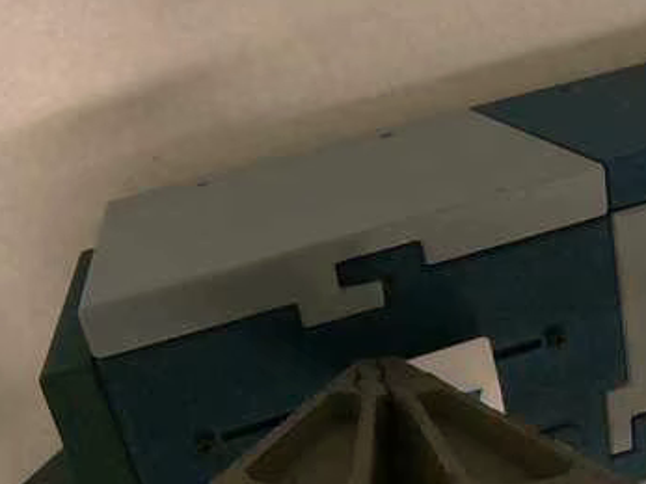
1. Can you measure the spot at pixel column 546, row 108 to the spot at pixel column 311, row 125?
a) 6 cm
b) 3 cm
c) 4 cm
a
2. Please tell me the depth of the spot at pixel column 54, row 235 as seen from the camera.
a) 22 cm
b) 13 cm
a
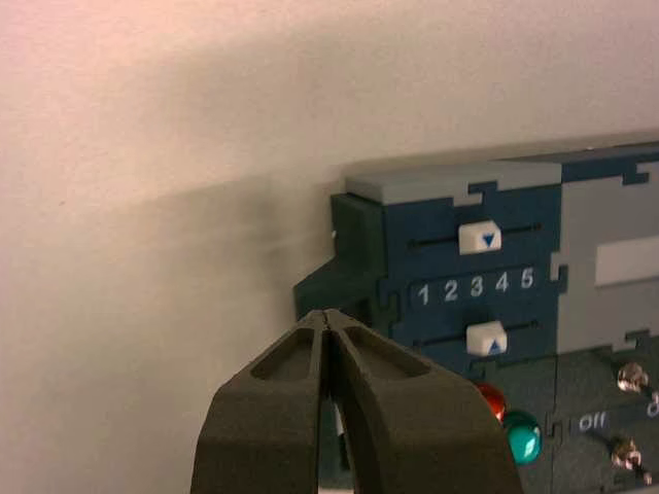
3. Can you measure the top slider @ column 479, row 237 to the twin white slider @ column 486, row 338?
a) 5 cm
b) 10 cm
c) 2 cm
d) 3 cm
a
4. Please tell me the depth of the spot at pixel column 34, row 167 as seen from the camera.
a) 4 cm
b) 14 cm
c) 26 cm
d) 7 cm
c
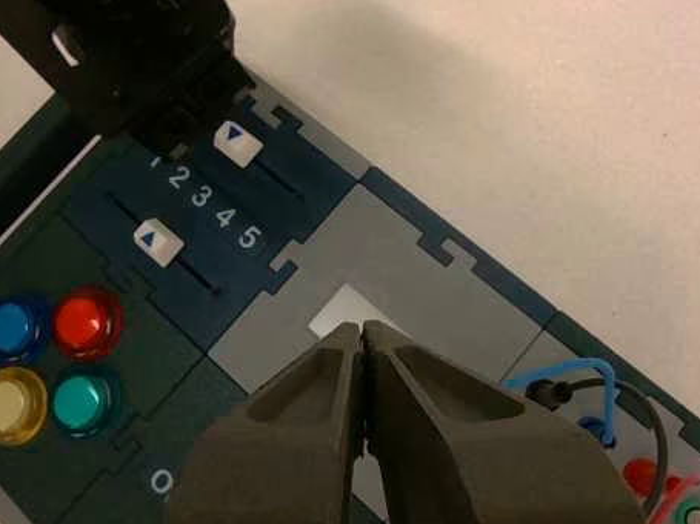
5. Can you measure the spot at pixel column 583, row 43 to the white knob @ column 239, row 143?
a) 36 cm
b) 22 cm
b
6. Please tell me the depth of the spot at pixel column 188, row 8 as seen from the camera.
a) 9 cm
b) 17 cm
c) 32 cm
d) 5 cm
b
